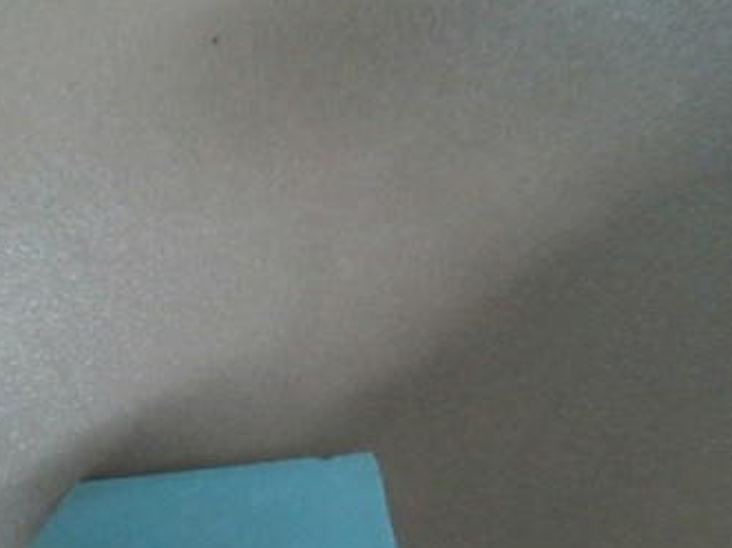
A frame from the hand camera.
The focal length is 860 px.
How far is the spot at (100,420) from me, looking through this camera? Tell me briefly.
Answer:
In this image, the depth of the spot at (100,420) is roughly 16.0 cm.
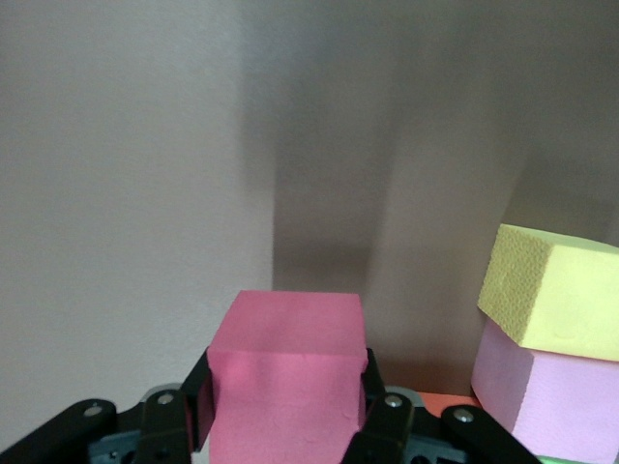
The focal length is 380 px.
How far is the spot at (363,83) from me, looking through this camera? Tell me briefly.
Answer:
In this image, the depth of the spot at (363,83) is roughly 22.2 cm.
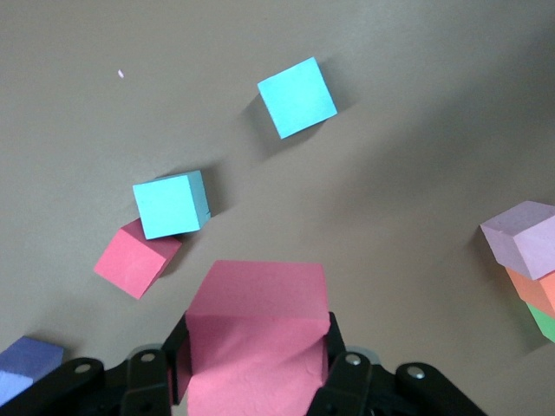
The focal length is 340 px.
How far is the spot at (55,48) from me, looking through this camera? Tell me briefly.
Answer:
In this image, the depth of the spot at (55,48) is roughly 37.3 cm.
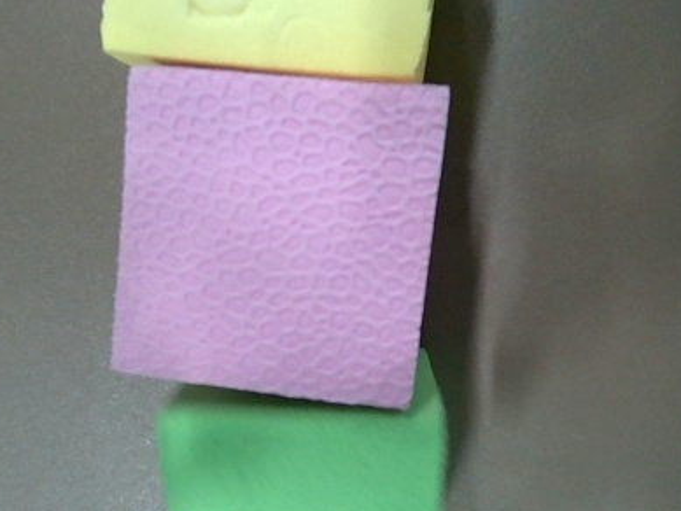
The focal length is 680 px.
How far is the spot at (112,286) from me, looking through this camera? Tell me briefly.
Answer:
In this image, the depth of the spot at (112,286) is roughly 19.4 cm.
